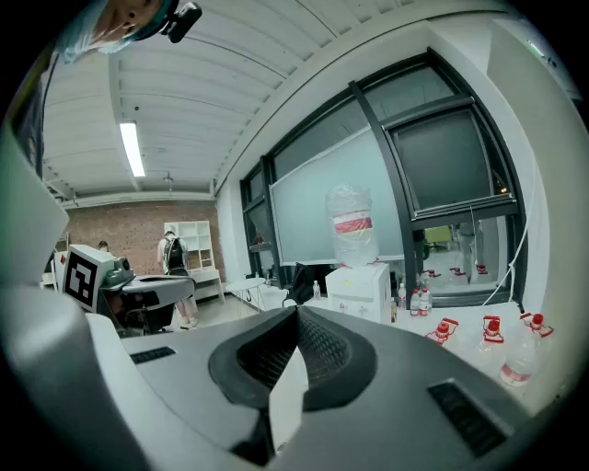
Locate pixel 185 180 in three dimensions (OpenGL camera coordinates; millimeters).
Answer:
(-3011, 1538, -2996)

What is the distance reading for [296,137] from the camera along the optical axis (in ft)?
6.261

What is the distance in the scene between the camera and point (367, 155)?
118.4 centimetres

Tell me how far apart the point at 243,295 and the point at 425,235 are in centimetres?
322.2

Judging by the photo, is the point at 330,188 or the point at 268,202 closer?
the point at 330,188

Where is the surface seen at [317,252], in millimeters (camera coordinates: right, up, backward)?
(268, -200, -1813)

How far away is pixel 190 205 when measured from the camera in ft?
10.860

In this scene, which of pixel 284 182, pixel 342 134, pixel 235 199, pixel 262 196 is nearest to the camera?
pixel 342 134

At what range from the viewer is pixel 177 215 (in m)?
3.052

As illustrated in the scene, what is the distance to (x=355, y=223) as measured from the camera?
0.719m

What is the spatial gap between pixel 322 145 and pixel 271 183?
3.799ft

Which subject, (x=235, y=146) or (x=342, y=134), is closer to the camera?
(x=342, y=134)

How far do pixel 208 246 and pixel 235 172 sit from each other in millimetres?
2079

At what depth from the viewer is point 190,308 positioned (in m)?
2.053

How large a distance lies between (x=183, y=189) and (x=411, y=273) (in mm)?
4978

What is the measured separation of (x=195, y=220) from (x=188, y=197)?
671mm

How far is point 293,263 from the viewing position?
7.123ft

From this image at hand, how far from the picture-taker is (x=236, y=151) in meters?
2.371

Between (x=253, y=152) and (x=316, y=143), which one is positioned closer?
(x=316, y=143)

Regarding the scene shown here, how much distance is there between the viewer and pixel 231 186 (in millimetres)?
3104

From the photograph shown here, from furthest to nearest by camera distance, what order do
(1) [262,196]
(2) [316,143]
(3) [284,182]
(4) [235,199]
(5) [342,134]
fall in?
(4) [235,199]
(1) [262,196]
(3) [284,182]
(2) [316,143]
(5) [342,134]

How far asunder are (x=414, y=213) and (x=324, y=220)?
3.215 ft

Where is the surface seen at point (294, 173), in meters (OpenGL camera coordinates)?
(-0.042, 0.960, -1.957)
